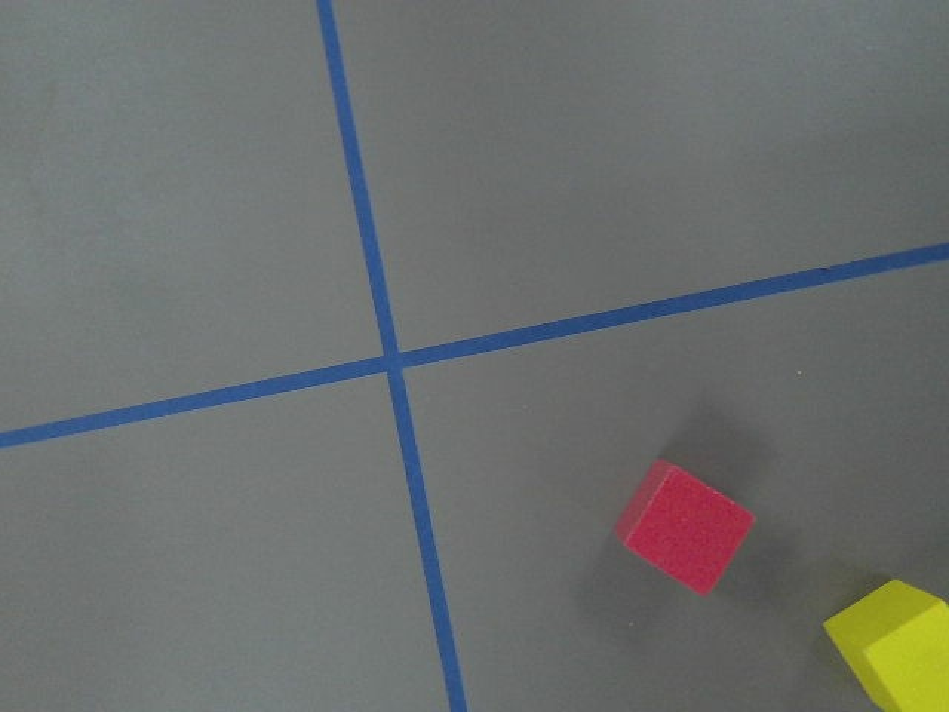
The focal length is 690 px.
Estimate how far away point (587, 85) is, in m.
0.418
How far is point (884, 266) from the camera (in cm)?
39.4
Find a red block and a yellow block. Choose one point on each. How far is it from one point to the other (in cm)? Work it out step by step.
Red block: pixel (679, 522), depth ≈ 35.3 cm
Yellow block: pixel (891, 637), depth ≈ 34.7 cm
Difference across the image ≈ 12.1 cm
Depth difference = 35.3 − 34.7 = 0.6 cm
Distance = √(difference across the image² + depth difference²) = √(12.1² + 0.6²) = 12.1 cm
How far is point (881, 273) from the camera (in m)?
0.394
